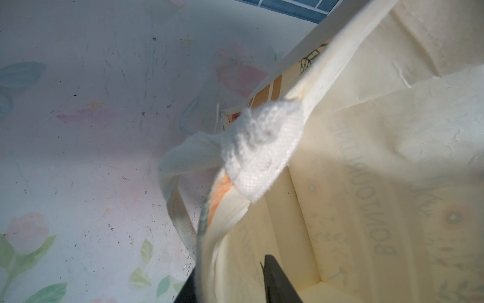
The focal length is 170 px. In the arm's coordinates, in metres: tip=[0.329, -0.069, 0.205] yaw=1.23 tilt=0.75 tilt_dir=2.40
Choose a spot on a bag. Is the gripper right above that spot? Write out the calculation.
Bag: pixel (346, 190)
Spot straight below the gripper: (194, 221)
Offset right in the image ≈ 0.197 m
Offset up in the image ≈ 0.042 m
Image right, in the arm's axes = (cos(yaw), sin(yaw)) = (cos(1.23), sin(1.23)) = (0.334, 0.942)
Image up, in the arm's axes = (-sin(yaw), cos(yaw)) = (-0.942, 0.334)
Move = offset right × image right + offset up × image up = 0.197 × (0.334, 0.942) + 0.042 × (-0.942, 0.334) = (0.026, 0.200) m
New position = tip + move = (0.329, -0.069) + (0.026, 0.200) = (0.355, 0.131) m
Distance to move = √(0.026² + 0.200²) = 0.202 m
Lined up (within 0.02 m)? 0.202 ≥ 0.02, so no
